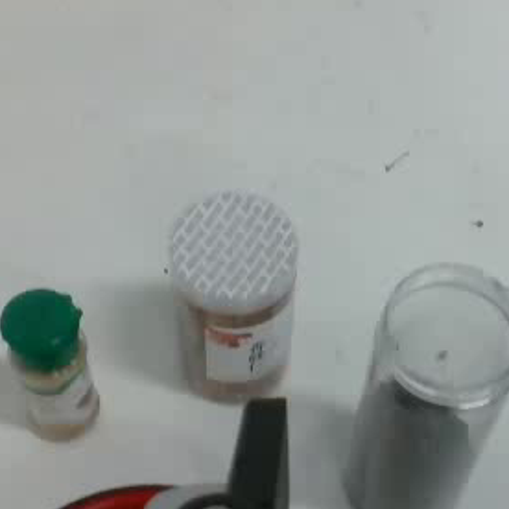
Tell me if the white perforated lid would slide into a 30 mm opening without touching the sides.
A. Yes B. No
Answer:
B. No
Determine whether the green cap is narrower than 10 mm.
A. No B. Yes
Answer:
A. No
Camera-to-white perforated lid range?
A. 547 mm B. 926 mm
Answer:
A. 547 mm
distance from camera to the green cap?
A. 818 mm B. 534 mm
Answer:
B. 534 mm
